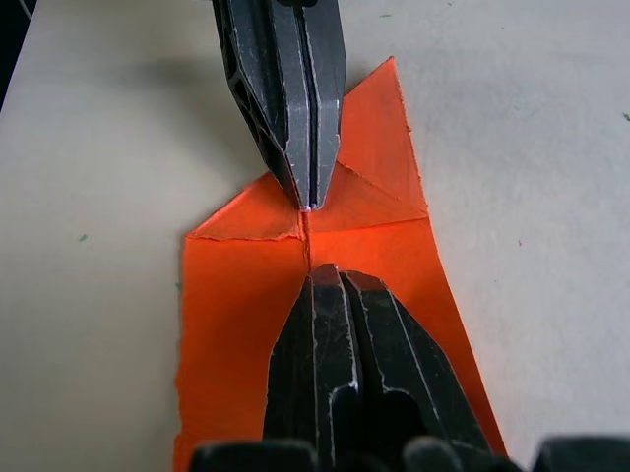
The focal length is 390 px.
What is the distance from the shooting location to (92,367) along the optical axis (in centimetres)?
9.3

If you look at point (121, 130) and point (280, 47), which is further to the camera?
point (121, 130)

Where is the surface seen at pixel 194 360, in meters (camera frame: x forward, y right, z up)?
(0.093, -0.029, -0.031)

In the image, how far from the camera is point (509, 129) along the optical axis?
13.4 centimetres

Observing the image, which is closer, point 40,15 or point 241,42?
point 241,42

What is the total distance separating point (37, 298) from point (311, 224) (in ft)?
0.246

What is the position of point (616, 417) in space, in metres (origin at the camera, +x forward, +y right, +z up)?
(0.091, 0.072, -0.044)

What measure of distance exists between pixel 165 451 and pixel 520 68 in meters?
0.173

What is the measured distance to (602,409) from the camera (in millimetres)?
92

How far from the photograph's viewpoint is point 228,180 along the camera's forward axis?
12.1cm

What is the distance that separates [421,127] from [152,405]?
0.114 metres

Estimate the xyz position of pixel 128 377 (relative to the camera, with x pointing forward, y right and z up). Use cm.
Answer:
(9.3, -4.6, -3.5)

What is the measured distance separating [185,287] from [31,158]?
0.067 metres

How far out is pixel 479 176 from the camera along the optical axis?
12.3cm

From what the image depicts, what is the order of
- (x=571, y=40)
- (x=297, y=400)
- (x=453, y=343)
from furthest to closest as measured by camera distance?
(x=571, y=40), (x=453, y=343), (x=297, y=400)

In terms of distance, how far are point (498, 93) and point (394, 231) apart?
0.247 ft

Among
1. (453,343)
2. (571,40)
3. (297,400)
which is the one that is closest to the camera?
(297,400)

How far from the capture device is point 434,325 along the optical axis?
0.322 feet

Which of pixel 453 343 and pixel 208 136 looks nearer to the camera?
pixel 453 343

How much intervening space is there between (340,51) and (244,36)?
0.026m

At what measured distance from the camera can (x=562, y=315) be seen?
103 millimetres

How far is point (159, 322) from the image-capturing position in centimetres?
9.8

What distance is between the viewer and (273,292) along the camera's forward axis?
102 millimetres
